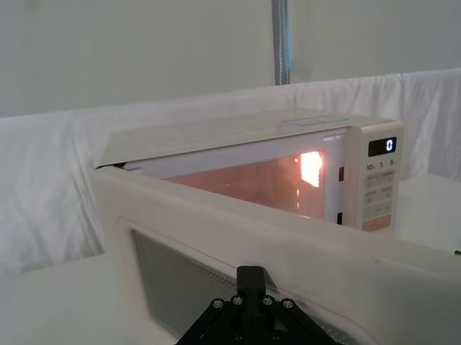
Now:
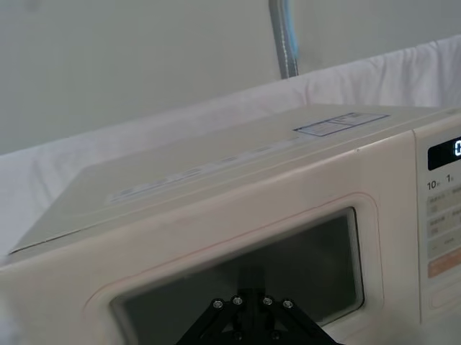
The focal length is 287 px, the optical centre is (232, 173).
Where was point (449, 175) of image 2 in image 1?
[381, 162]
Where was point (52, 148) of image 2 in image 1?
[83, 113]
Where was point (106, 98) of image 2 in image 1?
[124, 79]
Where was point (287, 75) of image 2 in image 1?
[280, 83]
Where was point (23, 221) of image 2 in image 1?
[50, 170]
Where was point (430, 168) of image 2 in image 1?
[369, 155]
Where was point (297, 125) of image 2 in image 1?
[285, 119]
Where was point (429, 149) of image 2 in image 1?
[370, 142]
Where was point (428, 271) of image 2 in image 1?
[362, 228]
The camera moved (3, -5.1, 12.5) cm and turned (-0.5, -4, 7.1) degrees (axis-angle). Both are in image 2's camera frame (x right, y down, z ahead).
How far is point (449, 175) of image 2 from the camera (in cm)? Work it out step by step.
Same point in image 1: (381, 162)
Lens distortion: small
Without the rotation = (381, 162) rotated by (0.5, 4, -7.1) degrees = (405, 139)
Parallax in x = 405 − 449 = -44 px
Pixels from centre = 405 − 232 = 173 px
Depth = (focal length × move right − pixels from centre × move ahead) ÷ parallax = (287 × 3 − 173 × 12.5) ÷ (-44) = (861 − 2162.5) ÷ (-44) = -1301.5 ÷ (-44) = 29.6 cm
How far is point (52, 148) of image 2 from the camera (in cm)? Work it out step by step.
Same point in image 1: (83, 113)
Lens distortion: small
Without the rotation = (83, 113) rotated by (0.5, 4, -7.1) degrees = (101, 130)
Parallax in x = 101 − 52 = 49 px
Pixels from centre = 101 − 232 = -131 px
Depth = (focal length × move right − pixels from centre × move ahead) ÷ parallax = (287 × 3 − (-131) × 12.5) ÷ 49 = (861 − (-1637.5)) ÷ 49 = 2498.5 ÷ 49 = 51.0 cm
